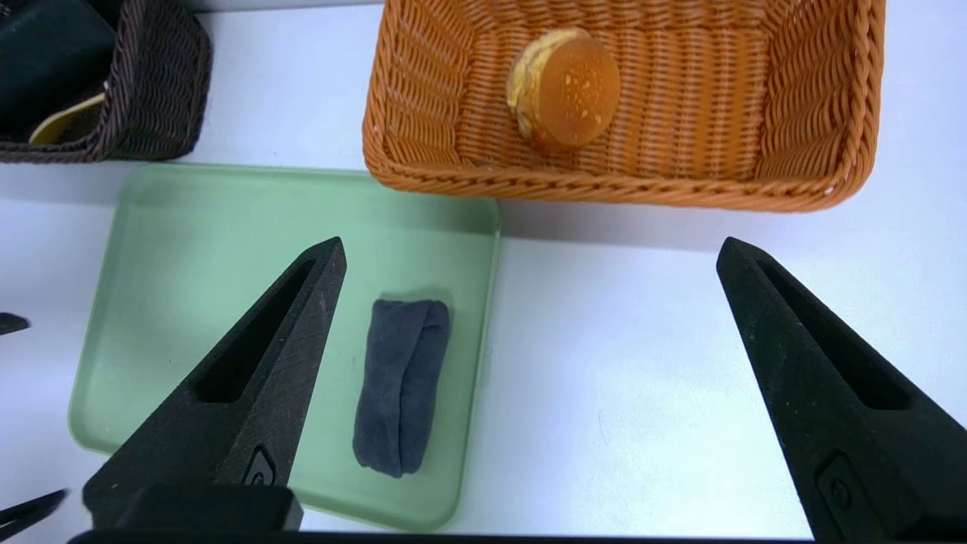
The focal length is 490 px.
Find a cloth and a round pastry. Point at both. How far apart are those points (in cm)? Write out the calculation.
Cloth: at (408, 338), depth: about 33.6 cm
Round pastry: at (565, 78), depth: about 31.5 cm
Difference in the image plane: about 20.0 cm
Depth difference = 33.6 - 31.5 = 2.1 cm
Total distance = sqrt(difference in the image plane^2 + depth difference^2) = sqrt(20.0^2 + 2.1^2) = 20.1 cm
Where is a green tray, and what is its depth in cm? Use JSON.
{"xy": [216, 224], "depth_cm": 45.2}
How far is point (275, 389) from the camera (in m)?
0.080
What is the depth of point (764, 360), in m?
0.097
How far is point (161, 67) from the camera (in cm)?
41.7
